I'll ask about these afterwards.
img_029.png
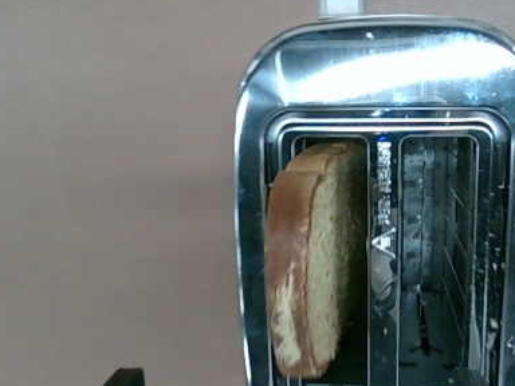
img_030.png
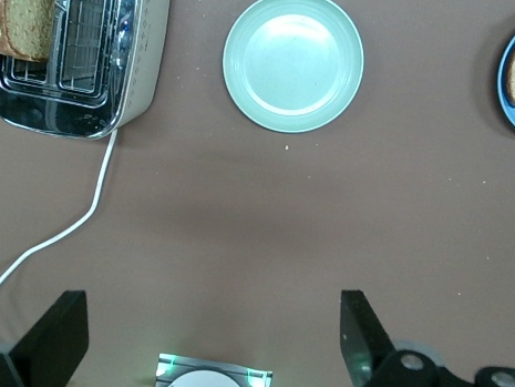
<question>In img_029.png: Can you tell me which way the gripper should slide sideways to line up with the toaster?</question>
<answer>right</answer>
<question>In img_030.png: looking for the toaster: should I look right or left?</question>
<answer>left</answer>
